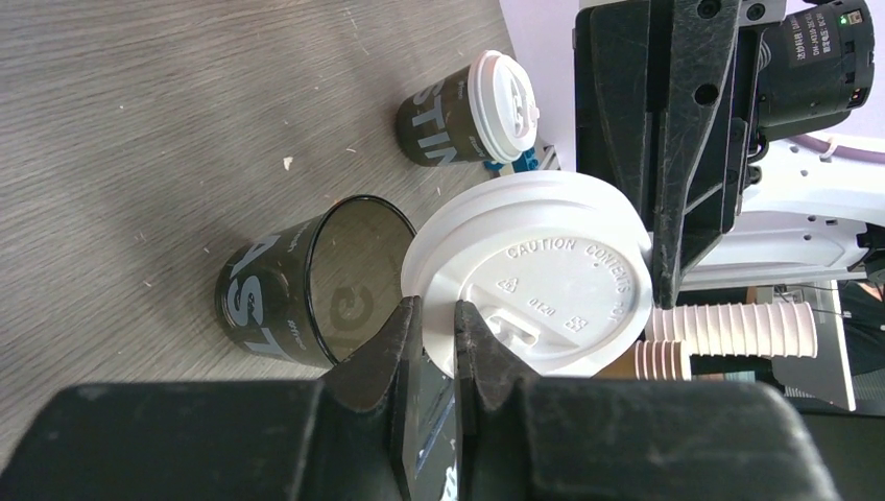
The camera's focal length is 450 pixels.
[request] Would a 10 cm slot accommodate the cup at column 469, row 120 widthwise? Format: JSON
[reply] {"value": true}
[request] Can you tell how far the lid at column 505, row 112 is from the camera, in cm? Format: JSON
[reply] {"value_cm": 34.9}
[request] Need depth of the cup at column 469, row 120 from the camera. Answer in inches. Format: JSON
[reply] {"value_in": 13.6}
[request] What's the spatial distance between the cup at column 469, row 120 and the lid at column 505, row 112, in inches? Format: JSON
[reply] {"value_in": 1.2}
